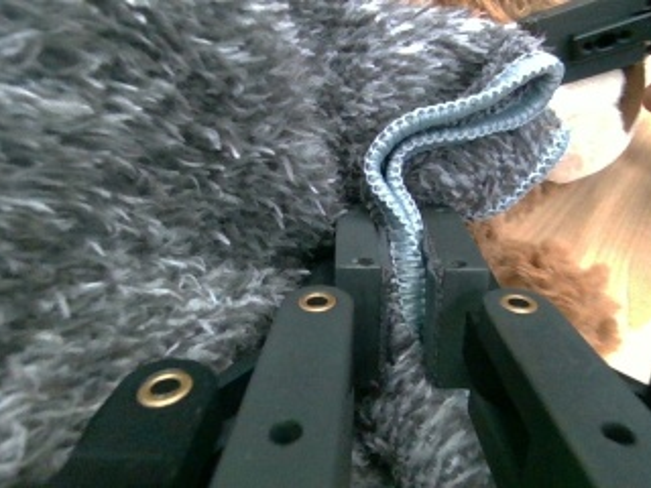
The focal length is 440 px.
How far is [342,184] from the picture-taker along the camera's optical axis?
113 mm

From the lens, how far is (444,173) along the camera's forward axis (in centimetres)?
11.6

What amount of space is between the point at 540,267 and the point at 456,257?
0.429 feet

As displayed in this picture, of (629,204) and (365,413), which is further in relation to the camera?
(629,204)

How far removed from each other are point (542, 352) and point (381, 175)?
0.183 feet

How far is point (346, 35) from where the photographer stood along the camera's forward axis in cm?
10.6

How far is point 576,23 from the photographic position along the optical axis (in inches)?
6.11

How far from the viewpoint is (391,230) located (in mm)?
102

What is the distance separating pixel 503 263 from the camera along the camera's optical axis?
19.5 cm

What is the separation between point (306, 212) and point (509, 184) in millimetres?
59

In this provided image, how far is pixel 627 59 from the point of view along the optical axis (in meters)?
0.16

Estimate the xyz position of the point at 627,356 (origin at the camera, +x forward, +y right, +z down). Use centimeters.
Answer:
(17.2, 12.6, 4.7)

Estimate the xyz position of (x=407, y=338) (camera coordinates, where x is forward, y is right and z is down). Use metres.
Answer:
(0.094, 0.018, 0.020)

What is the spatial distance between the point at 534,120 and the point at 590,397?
8.7 centimetres

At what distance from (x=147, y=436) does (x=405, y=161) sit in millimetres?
81

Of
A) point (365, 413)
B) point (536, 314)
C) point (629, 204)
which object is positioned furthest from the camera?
point (629, 204)

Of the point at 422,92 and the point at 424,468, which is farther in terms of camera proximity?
the point at 422,92

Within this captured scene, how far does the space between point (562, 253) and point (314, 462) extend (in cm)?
19.0

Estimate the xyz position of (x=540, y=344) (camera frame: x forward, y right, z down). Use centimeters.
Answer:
(6.3, 3.2, 1.5)

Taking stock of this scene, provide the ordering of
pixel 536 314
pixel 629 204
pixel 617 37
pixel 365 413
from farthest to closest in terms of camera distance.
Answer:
1. pixel 629 204
2. pixel 617 37
3. pixel 365 413
4. pixel 536 314

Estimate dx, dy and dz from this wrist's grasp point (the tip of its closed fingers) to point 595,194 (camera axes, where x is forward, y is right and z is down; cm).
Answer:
(11.0, 12.3, -3.3)

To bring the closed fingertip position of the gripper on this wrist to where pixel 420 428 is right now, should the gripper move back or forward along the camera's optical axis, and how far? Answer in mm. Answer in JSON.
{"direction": "back", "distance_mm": 25}

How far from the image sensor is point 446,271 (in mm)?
81

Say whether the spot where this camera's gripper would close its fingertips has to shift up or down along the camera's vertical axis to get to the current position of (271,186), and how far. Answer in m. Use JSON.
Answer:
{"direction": "up", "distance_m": 0.021}

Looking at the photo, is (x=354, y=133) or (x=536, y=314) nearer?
(x=536, y=314)

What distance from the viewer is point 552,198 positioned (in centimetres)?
21.9

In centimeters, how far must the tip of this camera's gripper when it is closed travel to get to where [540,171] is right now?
5.0
